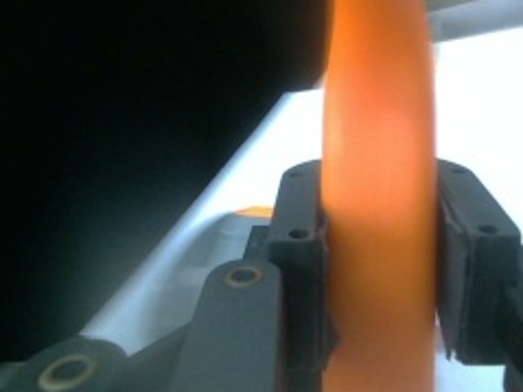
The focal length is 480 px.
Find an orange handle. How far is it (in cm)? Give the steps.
Pixel: (375, 73)
Edge pixels: (322, 170), (434, 170)
Size in the image = 434 - 322 = 112 px
Actual size ≈ 2.1 cm
Depth = focal length * actual size / size in the image = 480 * 2.1 / 112 = 9.0 cm
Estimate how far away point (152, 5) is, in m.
1.19
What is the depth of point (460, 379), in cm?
22.7
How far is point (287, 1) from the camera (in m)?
1.40
